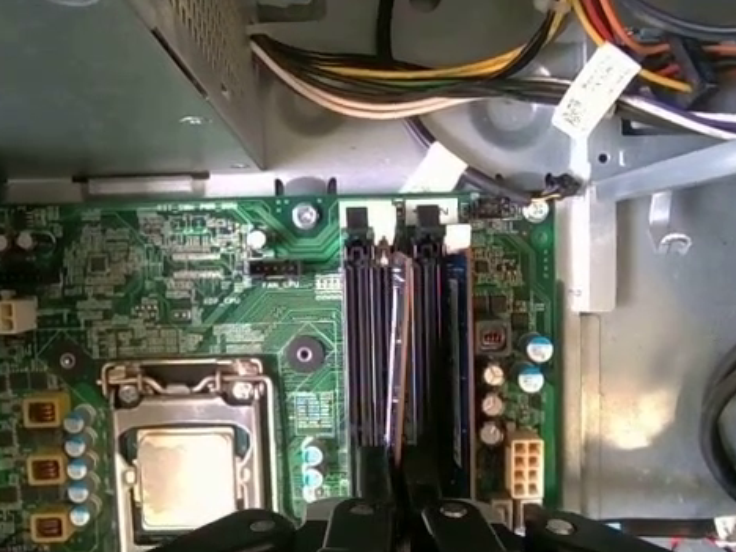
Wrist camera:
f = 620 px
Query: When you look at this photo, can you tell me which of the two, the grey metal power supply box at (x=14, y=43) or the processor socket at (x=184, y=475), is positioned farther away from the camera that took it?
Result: processor socket
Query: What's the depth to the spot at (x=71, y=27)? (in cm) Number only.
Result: 7.5
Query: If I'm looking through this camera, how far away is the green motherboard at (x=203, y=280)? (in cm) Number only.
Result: 19.4
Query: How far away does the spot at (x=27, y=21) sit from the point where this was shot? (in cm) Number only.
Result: 7.3
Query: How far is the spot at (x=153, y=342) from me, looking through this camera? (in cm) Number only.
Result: 19.3
